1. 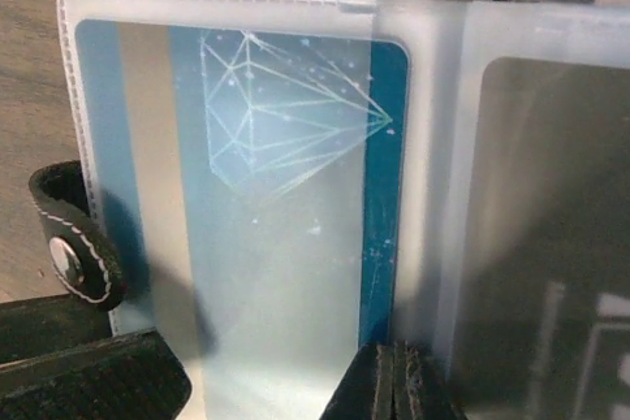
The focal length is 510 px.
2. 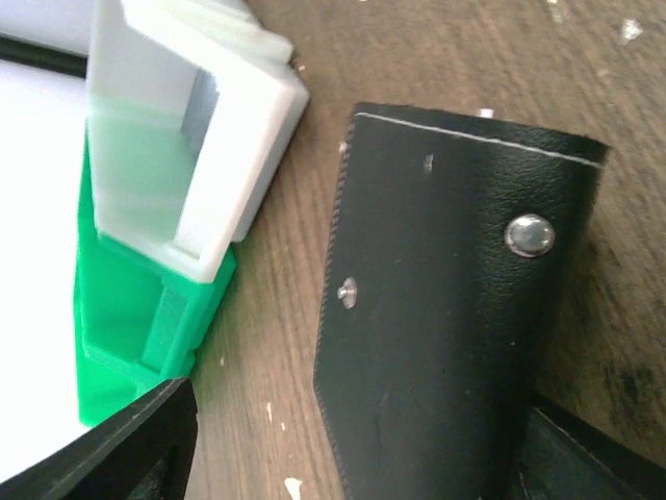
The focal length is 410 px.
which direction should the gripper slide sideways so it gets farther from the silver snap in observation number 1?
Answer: right
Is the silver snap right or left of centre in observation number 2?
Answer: right
